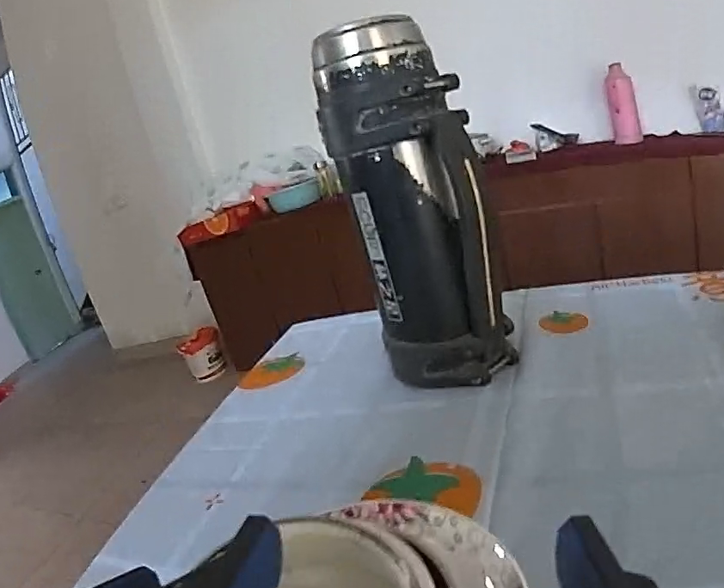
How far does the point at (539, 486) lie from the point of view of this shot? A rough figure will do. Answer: 32cm.
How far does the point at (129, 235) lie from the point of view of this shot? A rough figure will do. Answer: 339cm.
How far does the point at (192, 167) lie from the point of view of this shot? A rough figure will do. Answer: 299cm.
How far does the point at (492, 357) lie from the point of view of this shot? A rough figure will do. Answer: 46cm.
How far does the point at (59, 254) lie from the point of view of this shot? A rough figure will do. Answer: 558cm.
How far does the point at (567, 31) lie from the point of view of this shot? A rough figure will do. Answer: 206cm.
